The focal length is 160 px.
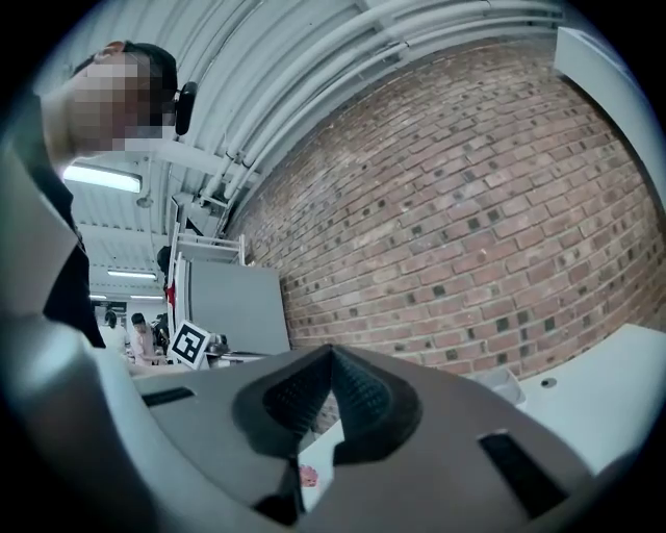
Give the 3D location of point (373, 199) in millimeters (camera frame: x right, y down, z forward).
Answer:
(168, -306, 667)

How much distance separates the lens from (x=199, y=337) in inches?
7.72

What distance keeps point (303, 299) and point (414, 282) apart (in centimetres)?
60.2

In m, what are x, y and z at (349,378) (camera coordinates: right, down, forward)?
(0.008, 0.069, 0.084)

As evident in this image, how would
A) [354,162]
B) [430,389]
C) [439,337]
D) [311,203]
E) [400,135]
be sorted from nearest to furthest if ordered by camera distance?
[430,389] → [439,337] → [400,135] → [354,162] → [311,203]

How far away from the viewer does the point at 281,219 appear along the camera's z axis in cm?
109.2

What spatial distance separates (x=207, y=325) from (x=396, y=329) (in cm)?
78.2

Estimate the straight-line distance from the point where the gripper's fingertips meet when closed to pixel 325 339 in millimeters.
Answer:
737

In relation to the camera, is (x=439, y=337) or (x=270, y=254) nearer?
(x=439, y=337)

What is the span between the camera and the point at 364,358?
88 millimetres

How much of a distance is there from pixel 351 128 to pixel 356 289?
96.0cm

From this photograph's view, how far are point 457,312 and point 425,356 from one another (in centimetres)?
19.9

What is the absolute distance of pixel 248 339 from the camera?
0.65 metres

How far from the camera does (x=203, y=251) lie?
113.8 centimetres

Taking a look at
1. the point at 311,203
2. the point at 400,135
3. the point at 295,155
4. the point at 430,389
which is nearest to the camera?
the point at 430,389

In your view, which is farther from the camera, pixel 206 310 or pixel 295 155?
pixel 295 155

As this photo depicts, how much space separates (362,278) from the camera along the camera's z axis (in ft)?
2.20

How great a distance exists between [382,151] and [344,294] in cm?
72.0

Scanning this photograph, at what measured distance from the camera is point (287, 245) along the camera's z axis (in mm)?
1012

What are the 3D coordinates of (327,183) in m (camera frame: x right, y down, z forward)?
(-0.050, -0.482, 0.845)

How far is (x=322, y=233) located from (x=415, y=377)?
0.81 metres

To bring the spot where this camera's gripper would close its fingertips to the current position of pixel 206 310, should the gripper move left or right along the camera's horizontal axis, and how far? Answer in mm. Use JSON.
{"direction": "left", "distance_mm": 551}

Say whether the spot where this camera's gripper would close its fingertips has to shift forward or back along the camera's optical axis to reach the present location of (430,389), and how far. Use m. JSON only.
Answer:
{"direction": "back", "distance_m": 0.056}

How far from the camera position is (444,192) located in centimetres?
48.7

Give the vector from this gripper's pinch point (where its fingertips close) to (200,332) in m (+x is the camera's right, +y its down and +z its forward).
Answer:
(-0.219, 0.057, 0.095)

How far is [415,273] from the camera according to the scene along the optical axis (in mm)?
544

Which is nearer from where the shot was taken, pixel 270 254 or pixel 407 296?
pixel 407 296
